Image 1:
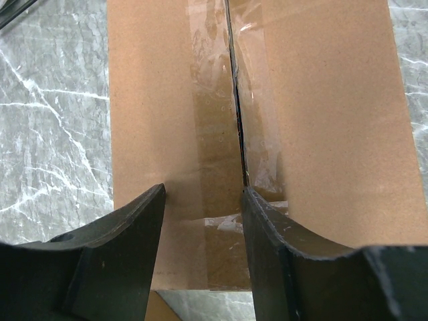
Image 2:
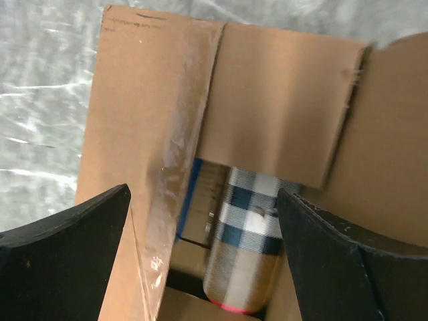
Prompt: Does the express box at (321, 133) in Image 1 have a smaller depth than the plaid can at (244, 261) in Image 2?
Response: Yes

